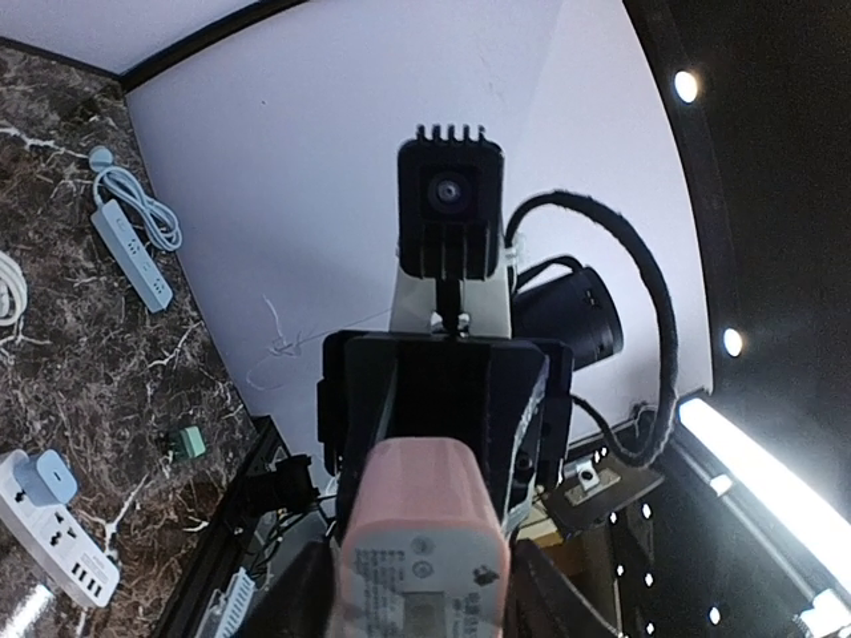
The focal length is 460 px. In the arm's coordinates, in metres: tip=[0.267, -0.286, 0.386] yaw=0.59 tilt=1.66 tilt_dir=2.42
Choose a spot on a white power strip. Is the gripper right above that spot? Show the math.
White power strip: pixel (48, 532)
Where the gripper would land: left of the picture
Error right in the picture ≈ 0.031 m
Error up in the picture ≈ 0.152 m
Picture right, in the arm's axes = (cos(yaw), sin(yaw)) = (cos(0.59), sin(0.59)) = (0.831, 0.556)
Picture up, in the arm's axes = (-sin(yaw), cos(yaw)) = (-0.556, 0.831)
Move = error right × picture right + error up × picture up = 0.031 × (0.831, 0.556) + 0.152 × (-0.556, 0.831) = (-0.059, 0.144) m
Target = tip + move = (0.267, -0.286) + (-0.059, 0.144) = (0.208, -0.142) m
Distance to move = √((-0.059)² + 0.144²) = 0.156 m
Lined up (within 0.02 m)? 0.156 ≥ 0.02, so no
